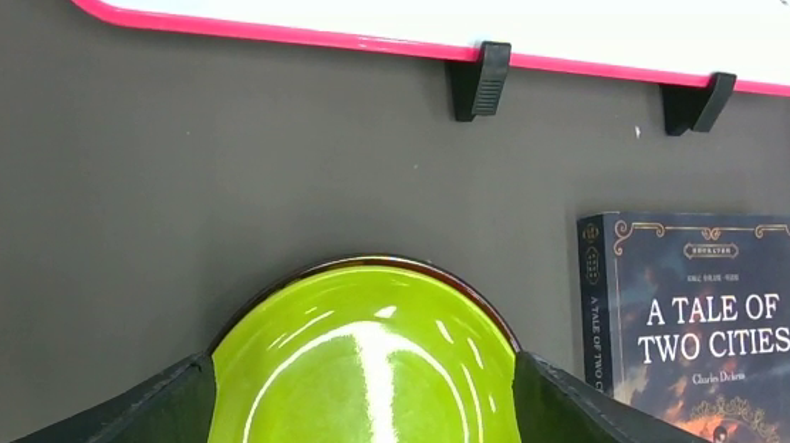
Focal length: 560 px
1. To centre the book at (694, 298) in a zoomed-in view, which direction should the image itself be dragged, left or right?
Left.
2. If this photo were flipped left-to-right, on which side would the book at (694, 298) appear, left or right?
Left.
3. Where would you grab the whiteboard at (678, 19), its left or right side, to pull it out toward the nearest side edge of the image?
Right.
